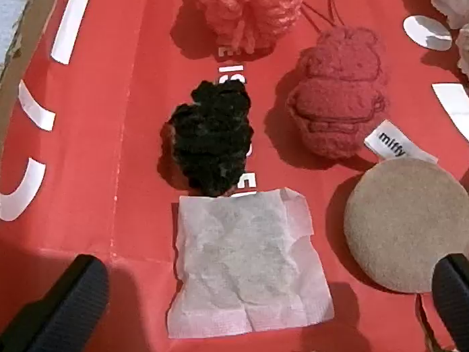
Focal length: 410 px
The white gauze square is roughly 5.2 centimeters across.
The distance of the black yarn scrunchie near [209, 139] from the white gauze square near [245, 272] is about 5.0 centimeters.
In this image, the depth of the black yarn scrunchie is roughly 15.3 centimeters.
